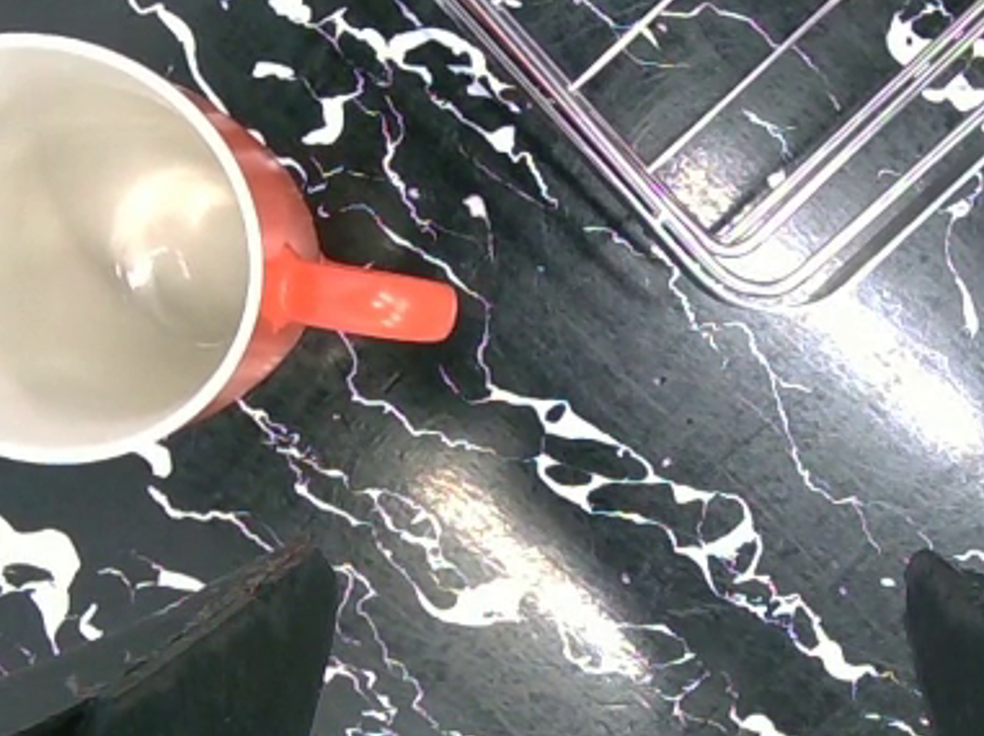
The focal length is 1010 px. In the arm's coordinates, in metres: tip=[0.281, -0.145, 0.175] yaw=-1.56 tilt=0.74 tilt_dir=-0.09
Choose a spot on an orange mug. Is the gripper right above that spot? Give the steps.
Orange mug: at (73, 262)
Going straight down, the gripper lands at: (581, 432)
Error right in the picture ~ -0.137 m
Error up in the picture ~ 0.049 m
Picture right, in the arm's axes = (cos(yaw), sin(yaw)) = (cos(-1.56), sin(-1.56)) = (0.011, -1.000)
Picture up, in the arm's axes = (-sin(yaw), cos(yaw)) = (1.000, 0.011)
Move = error right * picture right + error up * picture up = -0.137 * (0.011, -1.000) + 0.049 * (1.000, 0.011) = (0.047, 0.138) m
Goal = tip + move = (0.281, -0.145) + (0.047, 0.138) = (0.328, -0.007) m
Distance to move = sqrt(0.047**2 + 0.138**2) = 0.146 m
Lined up (within 0.02 m)? 0.146 >= 0.02, so no
